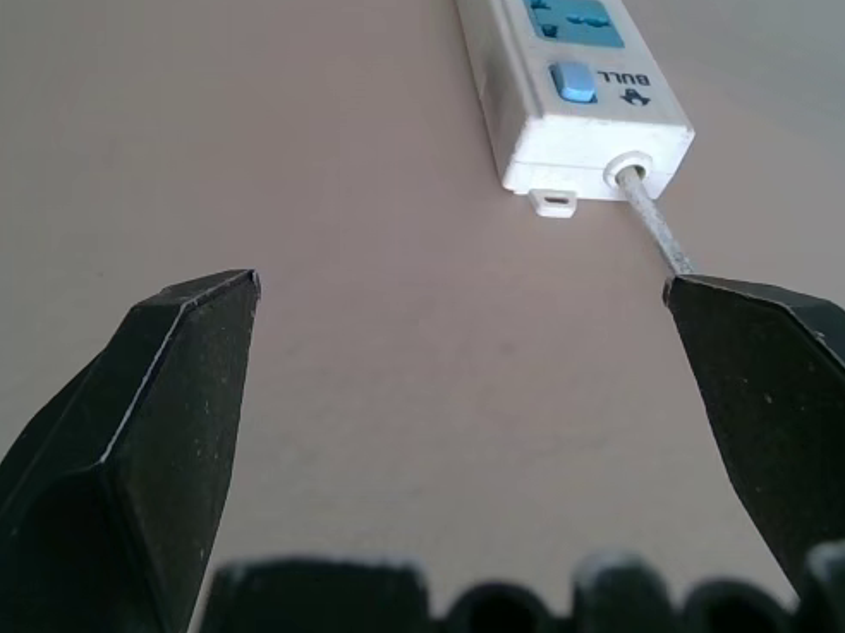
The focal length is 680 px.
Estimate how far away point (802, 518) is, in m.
0.071
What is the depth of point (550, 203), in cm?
24.9
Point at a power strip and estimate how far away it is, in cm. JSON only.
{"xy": [577, 100], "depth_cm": 23.0}
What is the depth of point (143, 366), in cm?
6.7
